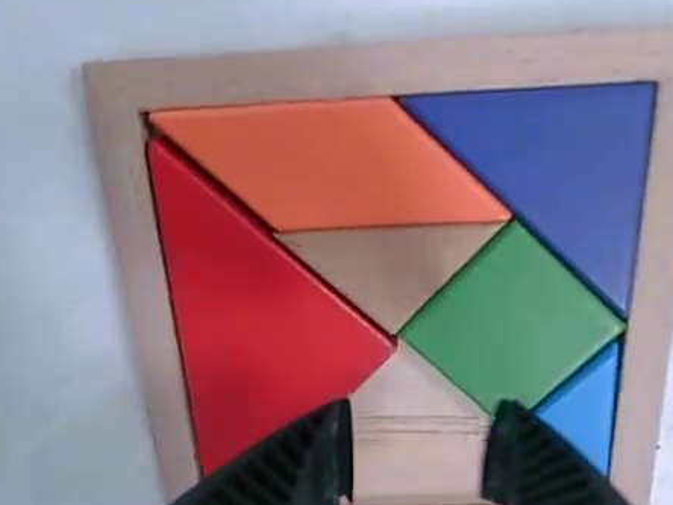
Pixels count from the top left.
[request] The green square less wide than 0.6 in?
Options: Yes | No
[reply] No
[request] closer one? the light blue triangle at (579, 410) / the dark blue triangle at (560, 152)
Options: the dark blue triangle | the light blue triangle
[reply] the dark blue triangle
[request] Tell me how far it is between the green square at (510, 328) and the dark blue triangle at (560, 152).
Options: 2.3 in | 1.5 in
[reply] 1.5 in
